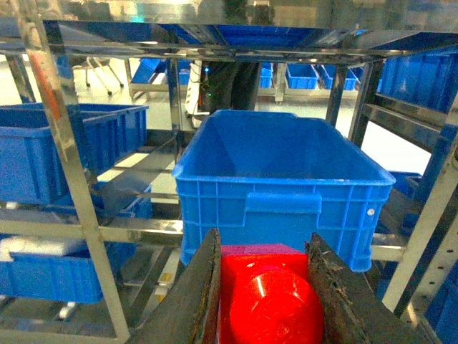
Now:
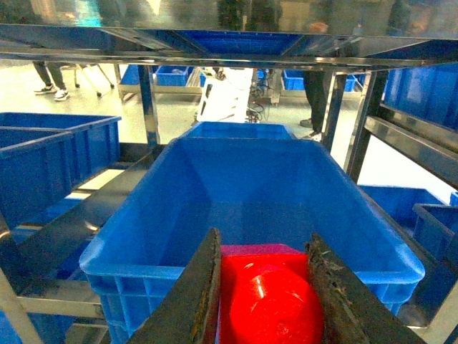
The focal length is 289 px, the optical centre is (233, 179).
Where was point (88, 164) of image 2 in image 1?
[124, 144]
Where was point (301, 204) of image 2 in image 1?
[309, 172]
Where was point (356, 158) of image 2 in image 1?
[356, 141]
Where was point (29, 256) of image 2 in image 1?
[104, 199]
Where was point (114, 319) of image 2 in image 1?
[190, 218]
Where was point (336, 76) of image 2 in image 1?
[338, 71]
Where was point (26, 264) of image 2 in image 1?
[103, 204]
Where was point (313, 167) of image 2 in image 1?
[320, 139]
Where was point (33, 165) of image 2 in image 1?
[92, 138]
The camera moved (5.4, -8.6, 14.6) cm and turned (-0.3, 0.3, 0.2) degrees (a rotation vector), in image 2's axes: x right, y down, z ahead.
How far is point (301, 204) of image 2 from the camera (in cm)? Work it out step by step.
Match in image 1: (309, 172)
Lens distortion: small
Without the rotation = (309, 172) rotated by (0.3, -0.3, -0.2) degrees = (307, 170)
Shift in y = 170 − 204 = -34 px
Pixels from centre = 170 − 179 = -9 px
Depth = (focal length × move down − pixels from centre × move ahead) ÷ shift = (289 × (-8.6) − (-9) × 14.6) ÷ (-34) = (-2485.4 − (-131.4)) ÷ (-34) = -2354 ÷ (-34) = 69.2 cm
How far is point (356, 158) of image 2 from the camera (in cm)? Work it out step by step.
Match in image 1: (356, 141)
Lens distortion: small
Without the rotation = (356, 141) rotated by (0.3, -0.3, -0.2) degrees = (354, 139)
Shift in y = 139 − 158 = -19 px
Pixels from centre = 139 − 179 = -40 px
Depth = (focal length × move down − pixels from centre × move ahead) ÷ shift = (289 × (-8.6) − (-40) × 14.6) ÷ (-19) = (-2485.4 − (-584)) ÷ (-19) = -1901.4 ÷ (-19) = 100.1 cm
